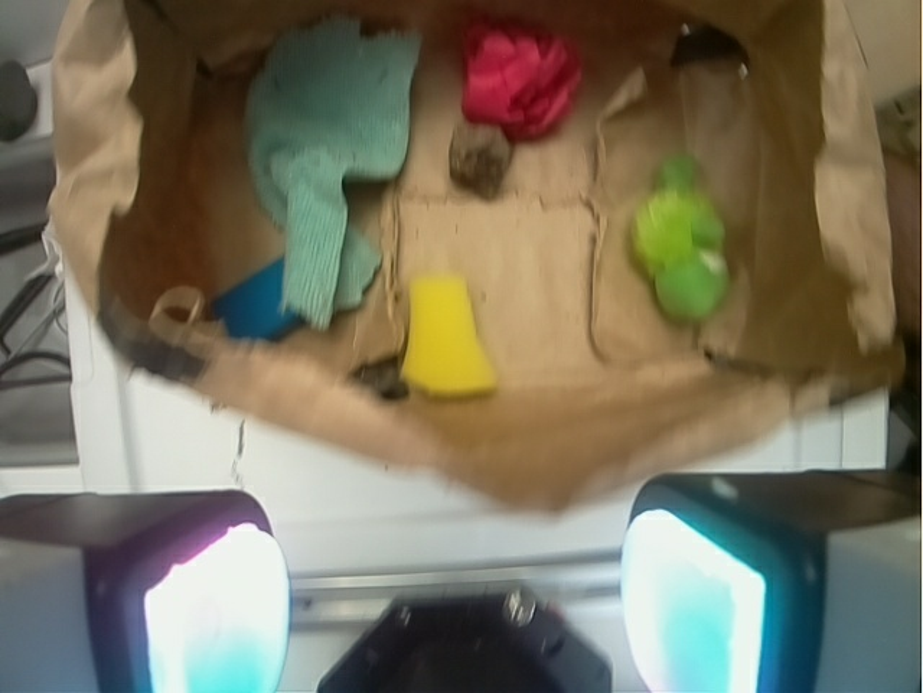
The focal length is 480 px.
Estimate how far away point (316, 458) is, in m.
0.240
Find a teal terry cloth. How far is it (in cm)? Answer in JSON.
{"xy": [325, 146], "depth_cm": 23.5}
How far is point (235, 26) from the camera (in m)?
0.217
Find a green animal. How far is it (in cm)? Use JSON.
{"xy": [681, 257], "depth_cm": 22.7}
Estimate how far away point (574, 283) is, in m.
0.256
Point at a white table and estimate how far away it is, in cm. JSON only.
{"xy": [431, 497], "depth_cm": 24.2}
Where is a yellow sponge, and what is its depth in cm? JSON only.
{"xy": [444, 340], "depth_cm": 23.4}
